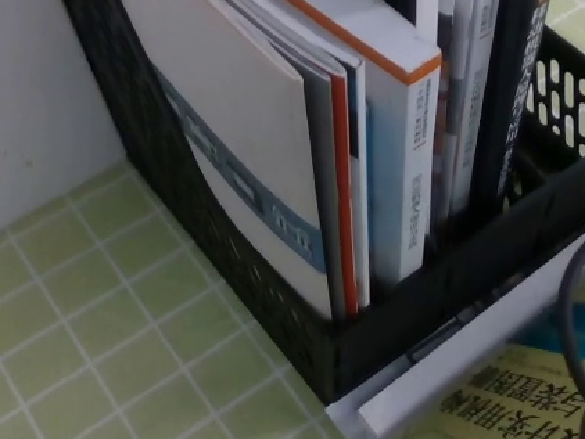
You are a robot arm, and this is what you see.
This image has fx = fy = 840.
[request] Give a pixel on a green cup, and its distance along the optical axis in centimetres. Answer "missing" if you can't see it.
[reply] missing
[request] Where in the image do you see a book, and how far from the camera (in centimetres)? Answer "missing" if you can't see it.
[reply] (526, 429), 46.2 cm
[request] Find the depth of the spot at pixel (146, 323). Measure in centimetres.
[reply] Approximately 59.2 cm.
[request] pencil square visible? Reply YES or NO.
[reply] NO
